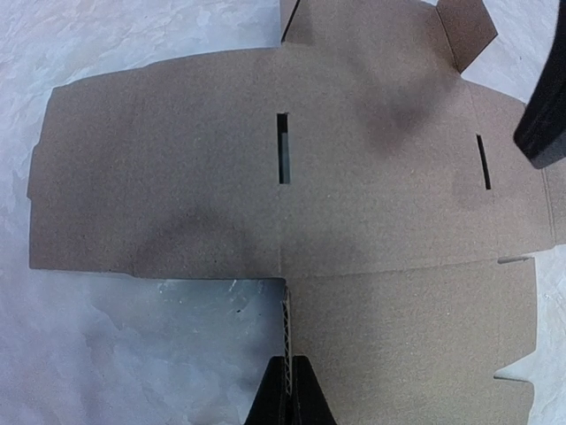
### If I drew a straight line from the spot at (65,11) to the spot at (82,91), how long would it be (centimetres)? Round it.
About 9 centimetres

### Farther one, the spot at (386,356) or the spot at (353,41)?
The spot at (353,41)

### Please report the distance between the lens and the spot at (65,11). Report lengths in centimetres. Round it.
About 15 centimetres

### Does the spot at (192,215) sit beyond the 8.5 centimetres mark from the camera? Reply YES or NO.
YES

### Less than 10 centimetres from the camera: is that where the spot at (522,290) is? Reply YES or NO.
NO

